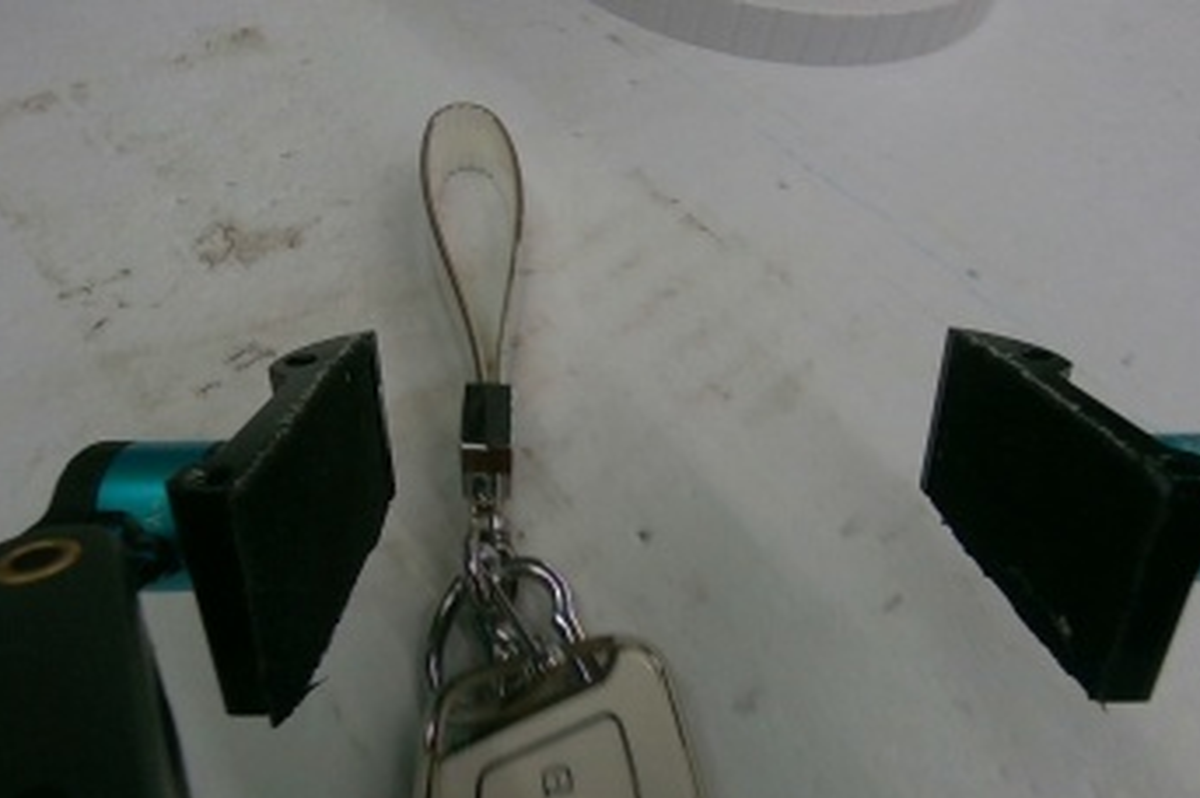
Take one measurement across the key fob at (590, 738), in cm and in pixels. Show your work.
True span ≈ 3.4 cm
Opposite edges: (425, 738), (683, 738)
Apparent span = 683 - 425 = 258 px
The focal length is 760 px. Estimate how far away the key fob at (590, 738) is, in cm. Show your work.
Depth = focal length × true span / apparent span = 760 × 3.4 / 258 = 10.0 cm
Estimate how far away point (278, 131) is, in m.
0.182
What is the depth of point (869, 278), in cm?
17.3
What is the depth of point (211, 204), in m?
0.167
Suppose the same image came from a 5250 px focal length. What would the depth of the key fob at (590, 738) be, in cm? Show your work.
Depth = focal length × true span / apparent span = 5250 × 3.4 / 258 = 69.2 cm
